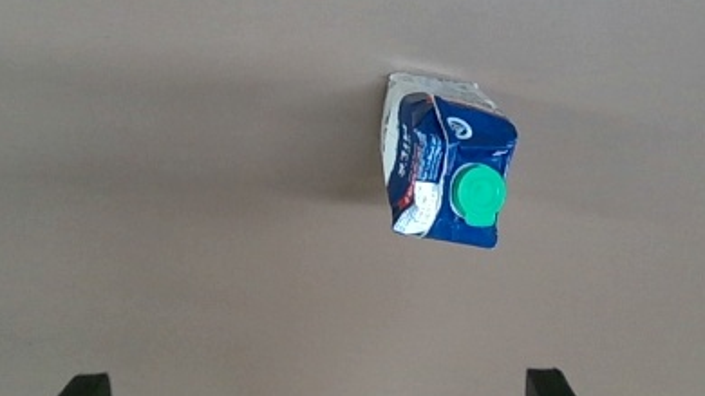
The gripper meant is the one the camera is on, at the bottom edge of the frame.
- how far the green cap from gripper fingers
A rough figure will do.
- About 0.26 metres.
